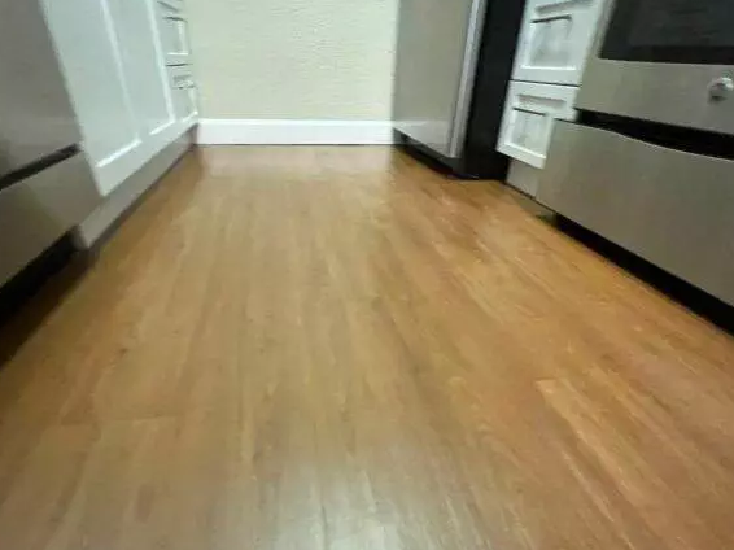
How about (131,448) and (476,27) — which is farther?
(476,27)

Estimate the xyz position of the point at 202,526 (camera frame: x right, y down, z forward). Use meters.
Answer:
(-0.16, 0.24, 0.45)

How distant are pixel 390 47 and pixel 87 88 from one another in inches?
68.3

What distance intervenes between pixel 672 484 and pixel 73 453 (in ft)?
2.22

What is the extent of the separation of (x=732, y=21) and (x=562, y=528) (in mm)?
885

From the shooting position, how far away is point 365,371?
0.69 metres

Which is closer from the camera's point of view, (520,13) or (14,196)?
(14,196)

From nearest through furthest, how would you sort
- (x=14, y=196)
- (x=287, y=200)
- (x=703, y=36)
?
(x=14, y=196), (x=703, y=36), (x=287, y=200)

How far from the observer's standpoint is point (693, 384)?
0.70 m

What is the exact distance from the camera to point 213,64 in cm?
230

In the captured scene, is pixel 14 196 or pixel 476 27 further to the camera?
pixel 476 27

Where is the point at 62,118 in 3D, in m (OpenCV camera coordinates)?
(-0.54, -0.27, 0.86)

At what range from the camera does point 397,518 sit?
1.52ft

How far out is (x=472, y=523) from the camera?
0.46 metres

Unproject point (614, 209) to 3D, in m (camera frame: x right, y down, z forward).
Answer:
(0.55, -0.14, 1.08)

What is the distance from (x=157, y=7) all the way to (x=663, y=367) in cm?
178

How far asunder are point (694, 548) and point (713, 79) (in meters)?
0.78

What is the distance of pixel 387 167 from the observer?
2.04 metres

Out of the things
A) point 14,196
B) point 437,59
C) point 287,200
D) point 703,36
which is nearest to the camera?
point 14,196

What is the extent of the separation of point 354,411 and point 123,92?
1.05 metres

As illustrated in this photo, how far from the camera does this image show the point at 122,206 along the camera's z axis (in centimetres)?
131

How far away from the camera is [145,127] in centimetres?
137

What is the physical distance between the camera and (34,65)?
79 cm
